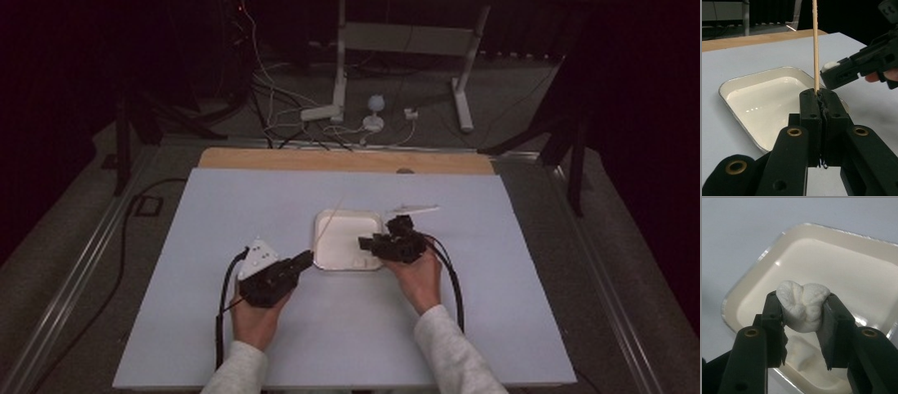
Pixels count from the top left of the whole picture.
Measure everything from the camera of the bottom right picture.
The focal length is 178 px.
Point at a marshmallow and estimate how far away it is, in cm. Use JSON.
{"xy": [803, 305], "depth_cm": 9.5}
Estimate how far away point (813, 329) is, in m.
0.10
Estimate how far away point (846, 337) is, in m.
0.07
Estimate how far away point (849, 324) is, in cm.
7.4
